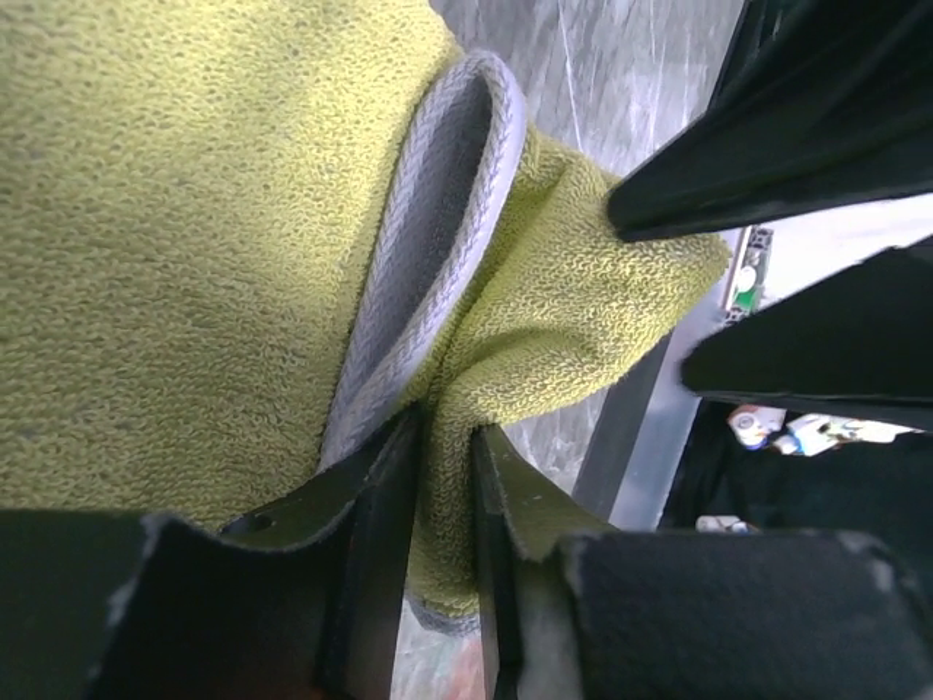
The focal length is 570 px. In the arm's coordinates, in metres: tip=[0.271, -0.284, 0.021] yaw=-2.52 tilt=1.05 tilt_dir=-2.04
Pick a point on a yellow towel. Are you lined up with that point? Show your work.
Yellow towel: at (201, 146)
Going straight down, the gripper lands at: (423, 414)
Error right in the image ≈ -0.052 m
Error up in the image ≈ 0.073 m
Image right, in the arm's axes = (cos(yaw), sin(yaw)) = (cos(-2.52), sin(-2.52)) = (-0.813, -0.582)
Image up, in the arm's axes = (-sin(yaw), cos(yaw)) = (0.582, -0.813)
Move = error right × image right + error up × image up = -0.052 × (-0.813, -0.582) + 0.073 × (0.582, -0.813) = (0.085, -0.029) m
Target = tip + move = (0.271, -0.284) + (0.085, -0.029) = (0.356, -0.313) m
Distance to move = √(0.085² + (-0.029)²) = 0.090 m
Lined up (within 0.02 m)? 0.090 ≥ 0.02, so no
